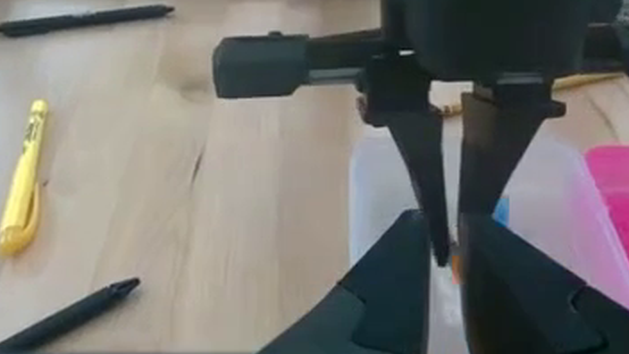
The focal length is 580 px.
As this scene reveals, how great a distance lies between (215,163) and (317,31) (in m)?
0.183

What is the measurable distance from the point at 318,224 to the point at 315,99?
0.409 ft

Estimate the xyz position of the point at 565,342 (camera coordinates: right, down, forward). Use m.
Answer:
(0.027, 0.018, 0.060)

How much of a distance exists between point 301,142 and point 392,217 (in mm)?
92

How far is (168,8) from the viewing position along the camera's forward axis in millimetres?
532

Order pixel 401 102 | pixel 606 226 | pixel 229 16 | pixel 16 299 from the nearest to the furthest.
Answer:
pixel 401 102 < pixel 606 226 < pixel 16 299 < pixel 229 16

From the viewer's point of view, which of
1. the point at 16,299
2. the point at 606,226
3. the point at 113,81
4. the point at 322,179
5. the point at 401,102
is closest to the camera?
the point at 401,102

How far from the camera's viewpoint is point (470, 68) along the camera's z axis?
0.553ft

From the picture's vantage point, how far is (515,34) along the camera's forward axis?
16.1 centimetres

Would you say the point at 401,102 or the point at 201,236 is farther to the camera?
the point at 201,236

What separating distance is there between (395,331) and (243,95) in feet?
0.546

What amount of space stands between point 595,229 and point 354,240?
5.16 inches

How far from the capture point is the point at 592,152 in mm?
336

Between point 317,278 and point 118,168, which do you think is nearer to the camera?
point 317,278

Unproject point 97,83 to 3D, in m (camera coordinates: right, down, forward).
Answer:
(-0.160, -0.071, 0.455)

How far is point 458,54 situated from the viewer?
0.166 meters

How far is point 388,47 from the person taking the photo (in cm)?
22.1

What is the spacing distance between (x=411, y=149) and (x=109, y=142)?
0.808 ft

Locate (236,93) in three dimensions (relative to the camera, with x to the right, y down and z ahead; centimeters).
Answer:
(-2.8, -3.1, 21.8)

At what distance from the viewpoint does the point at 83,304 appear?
30.2cm

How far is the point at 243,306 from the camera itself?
30.2 centimetres

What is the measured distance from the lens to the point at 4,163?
1.277 ft

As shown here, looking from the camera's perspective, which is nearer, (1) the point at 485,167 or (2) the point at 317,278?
(1) the point at 485,167
